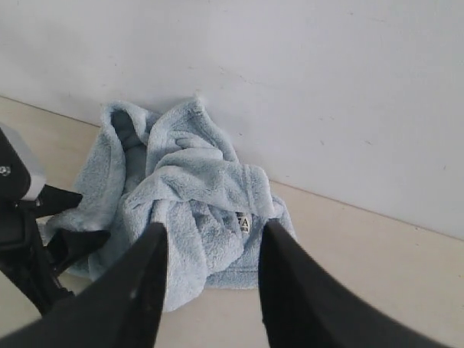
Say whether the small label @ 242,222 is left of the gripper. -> no
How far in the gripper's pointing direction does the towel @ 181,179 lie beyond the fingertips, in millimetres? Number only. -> 232
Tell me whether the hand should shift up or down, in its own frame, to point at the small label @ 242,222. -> down
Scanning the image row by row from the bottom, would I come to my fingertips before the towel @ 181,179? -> yes
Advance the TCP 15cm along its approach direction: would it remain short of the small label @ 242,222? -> yes
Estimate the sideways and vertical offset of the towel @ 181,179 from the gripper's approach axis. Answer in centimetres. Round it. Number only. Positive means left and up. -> (3, -8)
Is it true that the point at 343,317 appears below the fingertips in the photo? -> yes
